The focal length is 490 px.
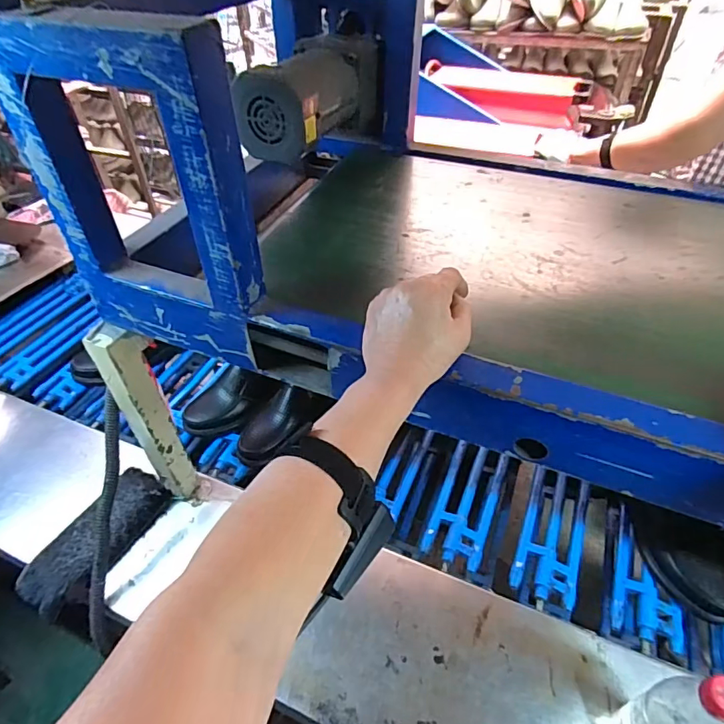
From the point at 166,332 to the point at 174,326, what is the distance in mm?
19

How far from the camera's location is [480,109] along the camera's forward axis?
1.362 metres

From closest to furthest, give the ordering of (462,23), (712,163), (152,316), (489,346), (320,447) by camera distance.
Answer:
(320,447) < (489,346) < (152,316) < (712,163) < (462,23)

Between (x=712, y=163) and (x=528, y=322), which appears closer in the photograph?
(x=528, y=322)

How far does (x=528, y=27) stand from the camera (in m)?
1.525

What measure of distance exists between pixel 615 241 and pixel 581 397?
276mm

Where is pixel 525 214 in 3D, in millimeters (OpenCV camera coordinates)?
(207, -186, 620)

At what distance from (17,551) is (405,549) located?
640 millimetres

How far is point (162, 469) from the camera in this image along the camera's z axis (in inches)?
28.26

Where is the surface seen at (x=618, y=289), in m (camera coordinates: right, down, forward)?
(0.267, -0.076, 0.511)

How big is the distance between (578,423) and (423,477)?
0.677m

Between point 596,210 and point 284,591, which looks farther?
point 596,210

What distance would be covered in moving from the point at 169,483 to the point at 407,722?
17.88 inches

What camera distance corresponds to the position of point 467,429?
445 mm

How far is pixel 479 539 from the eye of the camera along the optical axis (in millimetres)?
767

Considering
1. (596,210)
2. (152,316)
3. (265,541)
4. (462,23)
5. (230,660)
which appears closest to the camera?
(230,660)

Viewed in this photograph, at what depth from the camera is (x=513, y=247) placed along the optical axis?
0.568 meters

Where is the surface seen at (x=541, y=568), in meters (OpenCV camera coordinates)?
(0.266, 0.306, 0.726)

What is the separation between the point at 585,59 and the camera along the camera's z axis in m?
1.839

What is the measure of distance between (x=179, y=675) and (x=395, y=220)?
535 mm

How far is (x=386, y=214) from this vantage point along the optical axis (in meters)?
0.634

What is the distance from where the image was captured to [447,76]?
1399mm

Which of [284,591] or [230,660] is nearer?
[230,660]
